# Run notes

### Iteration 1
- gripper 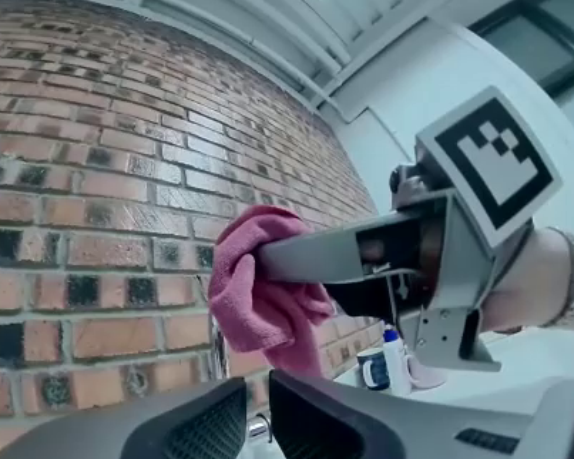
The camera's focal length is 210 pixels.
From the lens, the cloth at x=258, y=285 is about 141 mm away.

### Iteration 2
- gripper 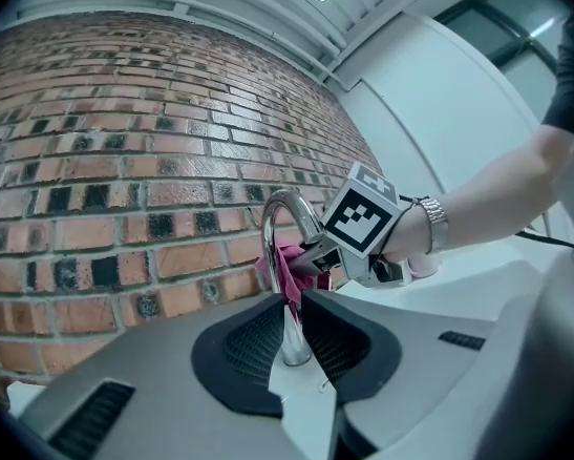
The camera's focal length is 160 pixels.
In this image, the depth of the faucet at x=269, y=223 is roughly 234 mm.
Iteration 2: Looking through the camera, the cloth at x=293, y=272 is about 243 mm away.
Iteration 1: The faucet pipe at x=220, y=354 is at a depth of 214 mm.
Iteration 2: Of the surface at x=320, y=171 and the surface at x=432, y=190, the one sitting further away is the surface at x=432, y=190.
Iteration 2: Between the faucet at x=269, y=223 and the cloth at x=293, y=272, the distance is 84 mm.
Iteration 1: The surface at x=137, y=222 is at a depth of 297 mm.
